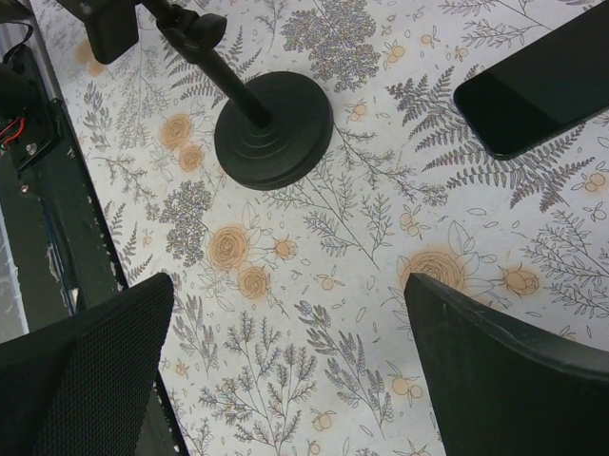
The spot at x=396, y=63 lies at roughly 35.2 cm from the camera.
The spot at x=353, y=391 appears at a camera distance of 29.2 cm.
Of the spot at x=137, y=406 and the spot at x=309, y=275, the one farther from the camera is the spot at x=309, y=275.
The range from the camera to the spot at x=369, y=191 is 32.9 cm.
